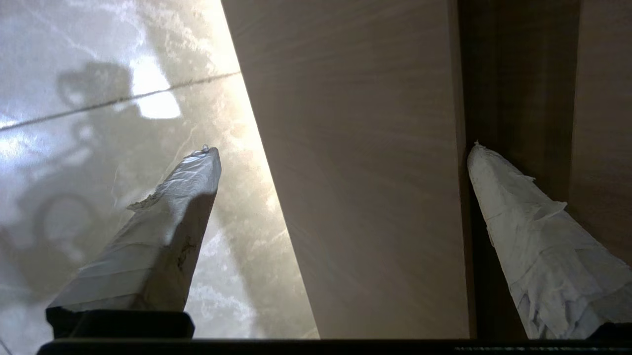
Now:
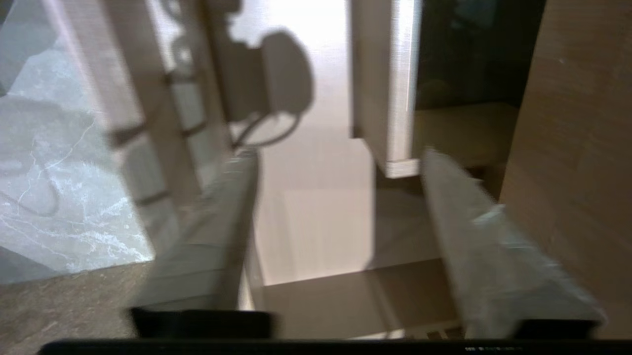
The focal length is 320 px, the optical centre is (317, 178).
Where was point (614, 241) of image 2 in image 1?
out of view
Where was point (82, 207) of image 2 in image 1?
out of view
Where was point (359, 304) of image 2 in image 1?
out of view
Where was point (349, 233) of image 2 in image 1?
out of view
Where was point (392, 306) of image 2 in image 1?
out of view
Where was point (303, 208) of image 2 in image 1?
out of view
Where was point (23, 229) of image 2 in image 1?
out of view
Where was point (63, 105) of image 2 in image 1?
out of view
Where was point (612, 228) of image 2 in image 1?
out of view
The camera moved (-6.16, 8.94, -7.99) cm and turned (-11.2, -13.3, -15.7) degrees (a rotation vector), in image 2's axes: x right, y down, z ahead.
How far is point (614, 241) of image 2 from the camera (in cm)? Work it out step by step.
In image 1: out of view, so can't triangulate
Estimated depth ≈ 18.5 cm
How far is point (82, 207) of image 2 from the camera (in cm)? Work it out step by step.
In image 1: out of view, so can't triangulate
Estimated depth ≈ 70.2 cm
